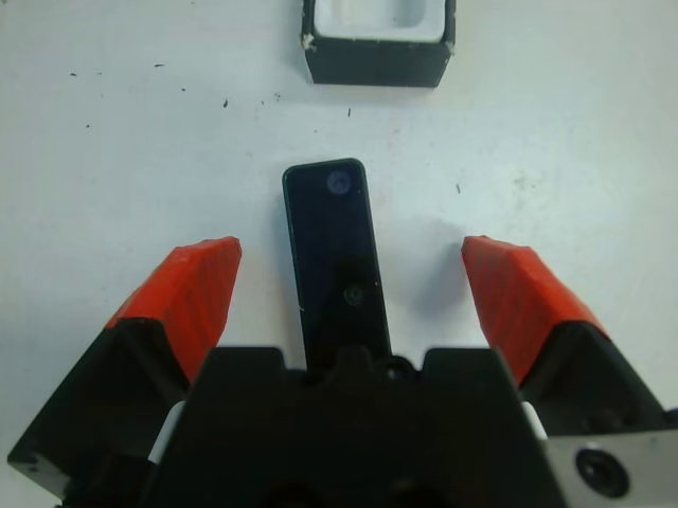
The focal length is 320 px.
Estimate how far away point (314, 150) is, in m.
0.12
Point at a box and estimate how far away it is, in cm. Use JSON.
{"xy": [378, 40], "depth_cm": 9.8}
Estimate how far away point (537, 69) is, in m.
0.12
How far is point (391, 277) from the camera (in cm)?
11.7
